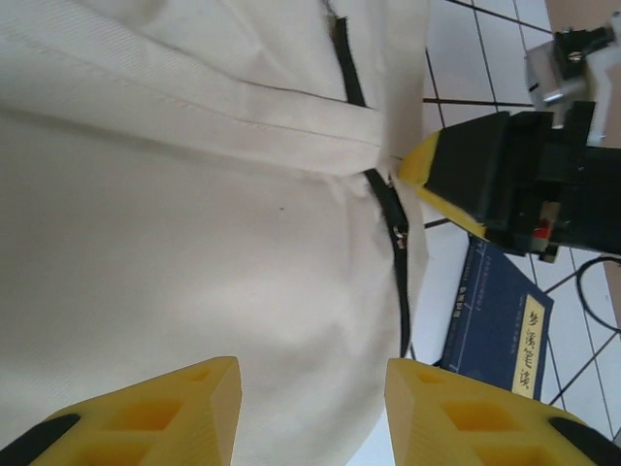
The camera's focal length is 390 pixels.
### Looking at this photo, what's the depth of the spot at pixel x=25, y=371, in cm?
13.6 cm

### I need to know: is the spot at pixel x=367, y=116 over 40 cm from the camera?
no

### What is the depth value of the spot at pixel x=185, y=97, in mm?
161 mm

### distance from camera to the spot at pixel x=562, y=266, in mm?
426 mm

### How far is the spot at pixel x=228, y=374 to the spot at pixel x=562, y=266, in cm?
45.7 cm

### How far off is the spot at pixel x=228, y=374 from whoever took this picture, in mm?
83 mm

